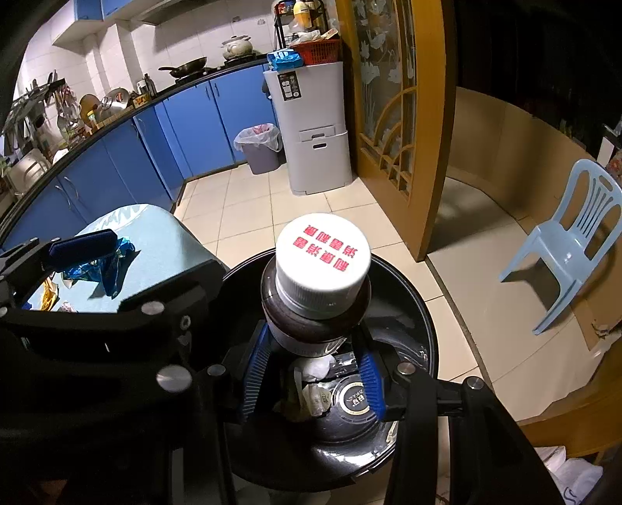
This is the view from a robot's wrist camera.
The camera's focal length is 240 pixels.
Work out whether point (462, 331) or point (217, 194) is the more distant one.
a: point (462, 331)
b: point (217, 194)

b

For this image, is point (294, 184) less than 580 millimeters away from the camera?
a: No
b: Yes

a

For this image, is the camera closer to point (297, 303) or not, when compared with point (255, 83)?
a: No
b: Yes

b

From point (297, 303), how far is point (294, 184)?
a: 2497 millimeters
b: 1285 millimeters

b

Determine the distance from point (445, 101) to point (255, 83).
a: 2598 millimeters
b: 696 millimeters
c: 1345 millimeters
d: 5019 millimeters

c

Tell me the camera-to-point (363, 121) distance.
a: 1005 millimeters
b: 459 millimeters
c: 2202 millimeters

a

